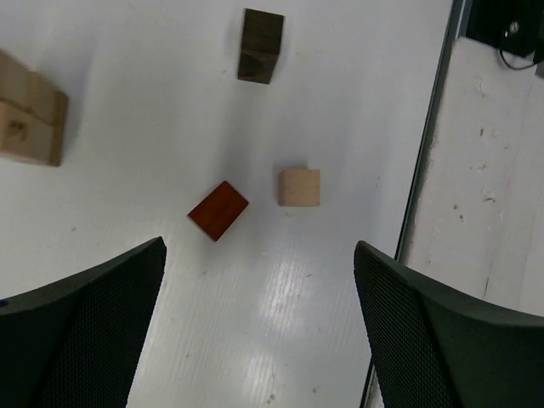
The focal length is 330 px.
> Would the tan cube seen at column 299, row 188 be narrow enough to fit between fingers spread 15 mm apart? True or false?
False
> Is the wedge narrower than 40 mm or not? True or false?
True
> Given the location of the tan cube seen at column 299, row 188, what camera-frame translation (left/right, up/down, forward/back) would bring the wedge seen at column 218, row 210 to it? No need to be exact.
Right by 65 mm, then up by 18 mm, then forward by 4 mm
